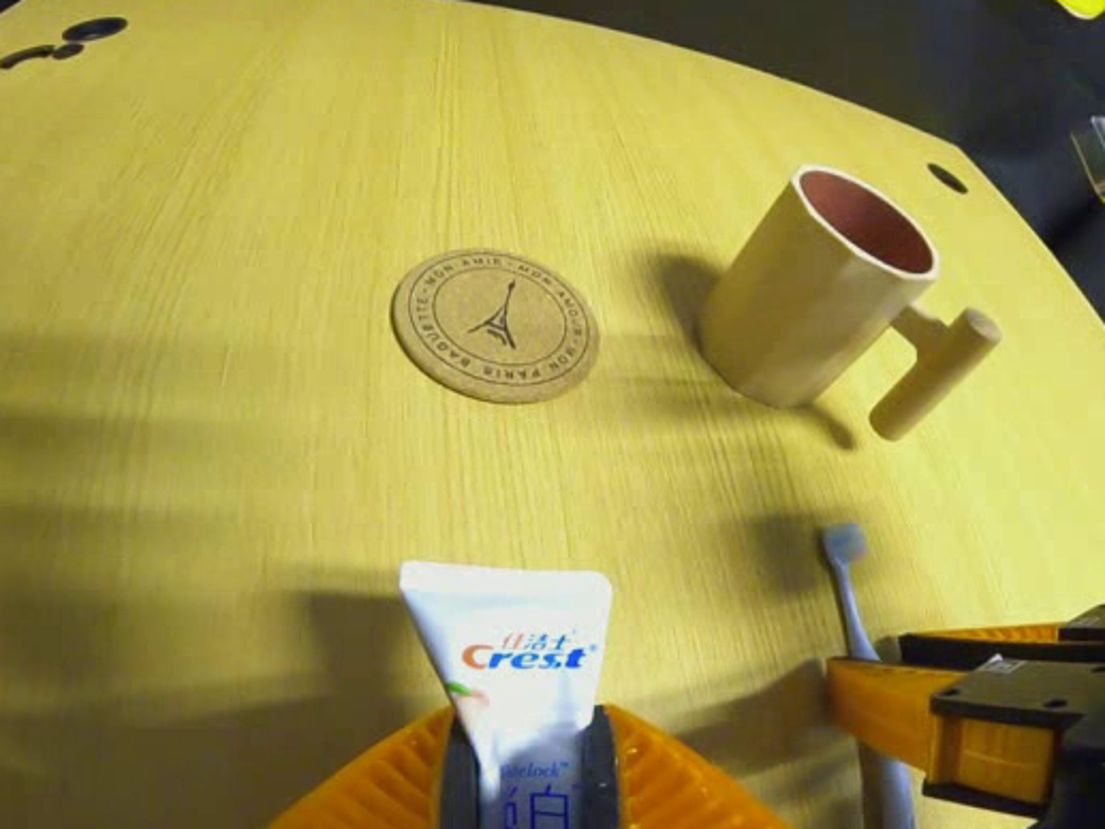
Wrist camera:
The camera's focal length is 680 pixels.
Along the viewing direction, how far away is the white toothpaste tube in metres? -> 0.119m
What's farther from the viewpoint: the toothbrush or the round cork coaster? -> The round cork coaster
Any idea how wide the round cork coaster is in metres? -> 0.089m
